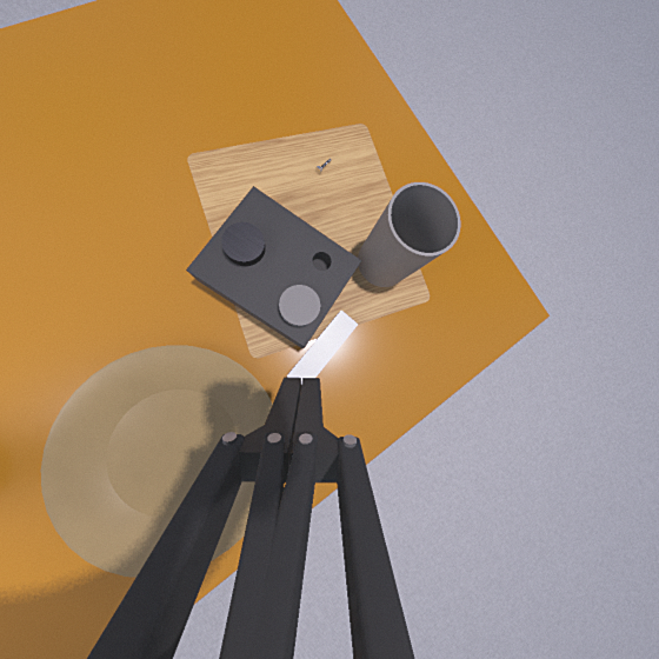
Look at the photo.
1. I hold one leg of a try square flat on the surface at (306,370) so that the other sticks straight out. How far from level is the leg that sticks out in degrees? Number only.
90
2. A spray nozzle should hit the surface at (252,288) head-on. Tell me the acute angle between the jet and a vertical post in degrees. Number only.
0
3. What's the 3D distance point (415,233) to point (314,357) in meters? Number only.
0.209
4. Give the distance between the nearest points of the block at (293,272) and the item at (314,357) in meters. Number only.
0.006
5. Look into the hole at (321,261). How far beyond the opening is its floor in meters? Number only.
0.023
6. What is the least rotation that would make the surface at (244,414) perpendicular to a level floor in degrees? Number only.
73
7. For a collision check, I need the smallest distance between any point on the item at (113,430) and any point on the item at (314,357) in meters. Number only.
0.031
